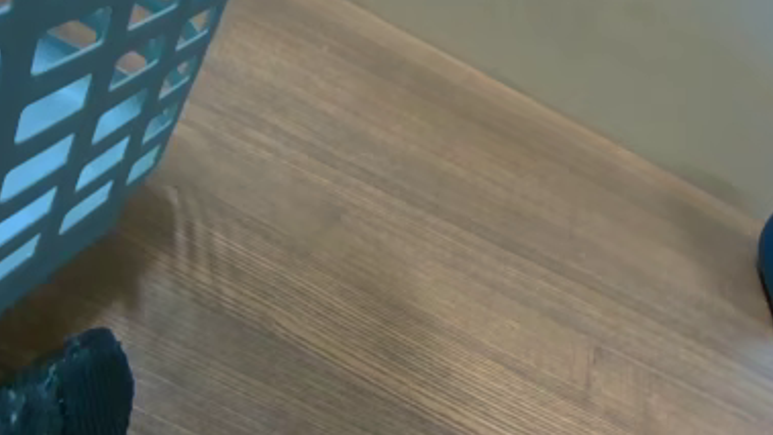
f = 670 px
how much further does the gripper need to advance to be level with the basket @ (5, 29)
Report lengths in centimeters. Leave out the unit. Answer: 6.5
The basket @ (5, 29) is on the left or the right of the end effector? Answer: left
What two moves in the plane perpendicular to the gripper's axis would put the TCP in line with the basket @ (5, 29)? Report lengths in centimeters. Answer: left 10.0 / up 3.0
